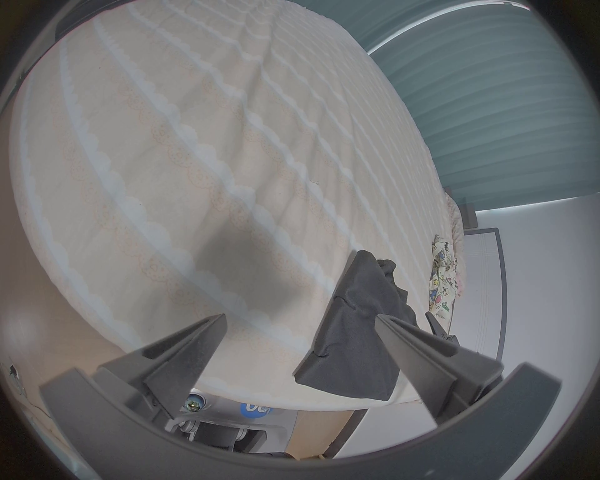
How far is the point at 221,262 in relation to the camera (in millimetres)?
124

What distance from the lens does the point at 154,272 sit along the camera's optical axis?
9.4cm

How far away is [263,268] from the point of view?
0.145 metres

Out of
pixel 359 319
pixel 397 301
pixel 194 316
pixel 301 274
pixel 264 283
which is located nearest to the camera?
pixel 194 316

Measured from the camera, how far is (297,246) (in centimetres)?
16.9

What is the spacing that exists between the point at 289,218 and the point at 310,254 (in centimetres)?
4.6

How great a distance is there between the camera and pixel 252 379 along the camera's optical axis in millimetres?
124

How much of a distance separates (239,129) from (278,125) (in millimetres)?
51

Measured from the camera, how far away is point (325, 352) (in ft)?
0.519

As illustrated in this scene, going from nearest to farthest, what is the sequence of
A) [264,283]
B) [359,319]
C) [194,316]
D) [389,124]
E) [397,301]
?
1. [194,316]
2. [264,283]
3. [359,319]
4. [397,301]
5. [389,124]

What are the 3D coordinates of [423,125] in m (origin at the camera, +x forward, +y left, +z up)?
(0.969, -1.041, 0.962)

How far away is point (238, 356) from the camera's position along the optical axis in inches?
4.78

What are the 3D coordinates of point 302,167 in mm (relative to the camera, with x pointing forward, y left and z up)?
(182, -4, 87)

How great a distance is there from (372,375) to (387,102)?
859mm

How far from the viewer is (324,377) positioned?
15.4 cm

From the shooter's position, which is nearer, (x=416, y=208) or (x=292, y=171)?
(x=292, y=171)

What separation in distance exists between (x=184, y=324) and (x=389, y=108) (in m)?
0.811

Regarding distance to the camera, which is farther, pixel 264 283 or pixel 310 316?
pixel 310 316

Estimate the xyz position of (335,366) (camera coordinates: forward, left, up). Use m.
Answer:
(0.164, -0.043, -0.153)

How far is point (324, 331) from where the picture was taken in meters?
0.168

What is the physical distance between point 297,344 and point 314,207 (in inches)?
6.09

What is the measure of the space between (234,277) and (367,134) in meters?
0.368

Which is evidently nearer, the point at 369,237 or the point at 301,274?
the point at 301,274
